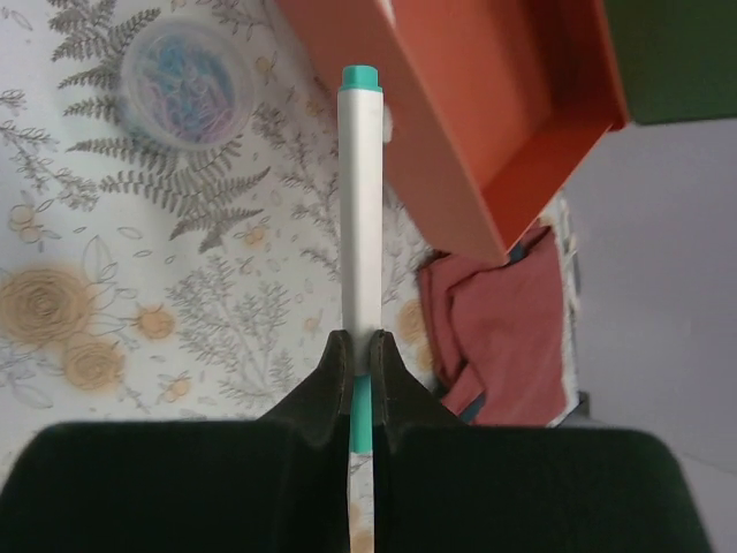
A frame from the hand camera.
1. Depth reading at point [608, 335]?
About 567 millimeters.
2. Tell me how far into the scene point [240, 157] sits, measured from the camera.
The camera is 285 millimeters from point [240, 157].
3. From the camera, how far is point [496, 381]?
That's 425 millimeters.
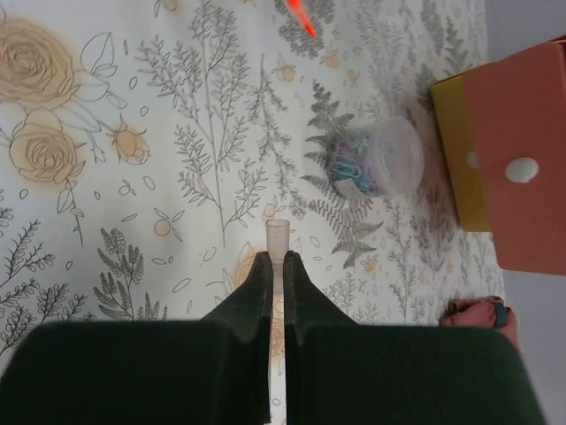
4. Depth reading at point [136, 155]?
About 187 millimeters.
5. Tell me how far into the scene point [142, 44] sits, measured from the camera.
The camera is 192 millimeters from point [142, 44].
6. From the camera, how far is point [428, 291]?
That's 383 millimeters.
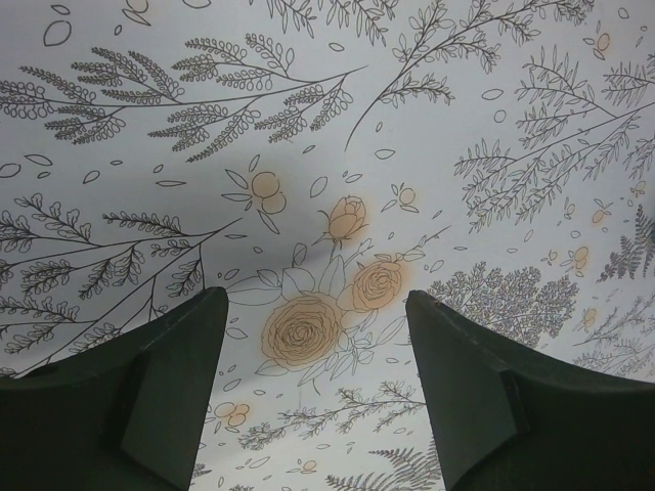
7. Depth reading at point [183, 89]?
About 127 millimeters.
8. Tell me how far into the scene point [622, 298] sits, measured from the camera.
The camera is 281 millimeters from point [622, 298].
9. From the camera, how far is point [307, 131]?
That's 148 millimeters.
